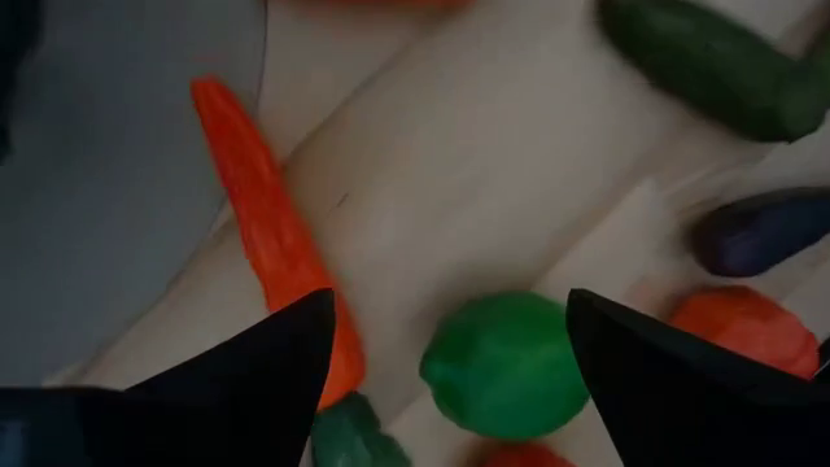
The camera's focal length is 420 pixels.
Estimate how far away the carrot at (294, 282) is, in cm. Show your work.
Physical size ~ 14.7 cm
Opposite edges: (195, 81), (349, 391)
Size in pixels = sqrt((349 - 195)**2 + (391 - 81)**2) = 346 px
Depth = focal length * physical size / size in pixels = 420 * 14.7 / 346 = 17.8 cm
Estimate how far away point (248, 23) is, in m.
0.174
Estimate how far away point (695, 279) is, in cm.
26.2
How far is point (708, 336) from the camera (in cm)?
22.1
